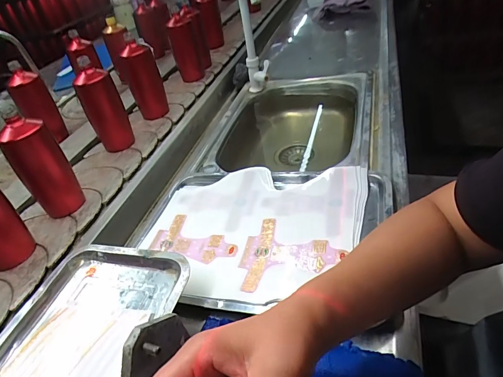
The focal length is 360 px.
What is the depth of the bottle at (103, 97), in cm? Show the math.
Edges: (80, 56), (124, 150)
Physical span ≈ 23.9 cm
Span in the image = √((124 − 80)² + (150 − 56)²) = 104 px
Depth = focal length × physical span ÷ span in the image = 360 × 23.9 ÷ 104 = 82.7 cm
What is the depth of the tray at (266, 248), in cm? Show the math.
Edges: (138, 244), (360, 240)
Physical span ≈ 33.8 cm
Span in the image = √((360 − 138)² + (244 − 240)²) = 222 px
Depth = focal length × physical span ÷ span in the image = 360 × 33.8 ÷ 222 = 54.8 cm
